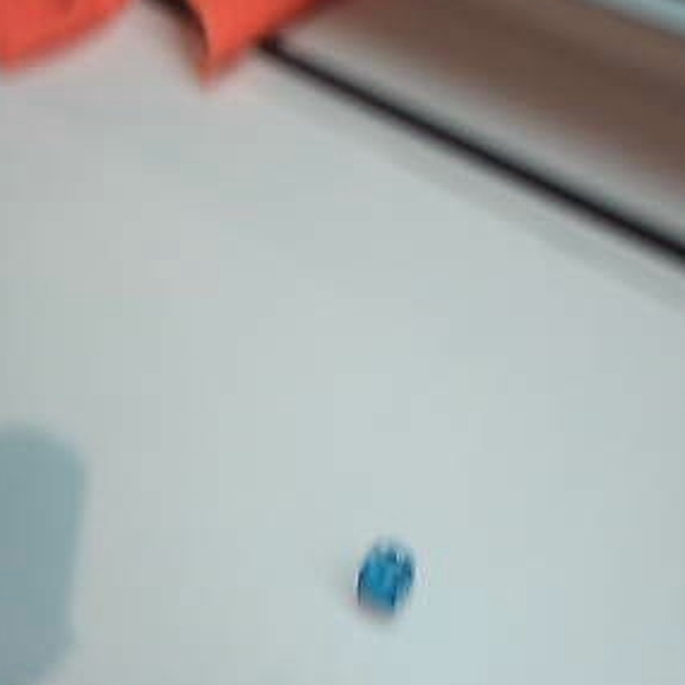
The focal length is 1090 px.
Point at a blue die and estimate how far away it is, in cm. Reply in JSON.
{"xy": [385, 582], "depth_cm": 27.9}
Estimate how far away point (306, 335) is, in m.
0.35
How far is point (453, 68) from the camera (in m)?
0.47
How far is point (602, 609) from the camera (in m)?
0.29
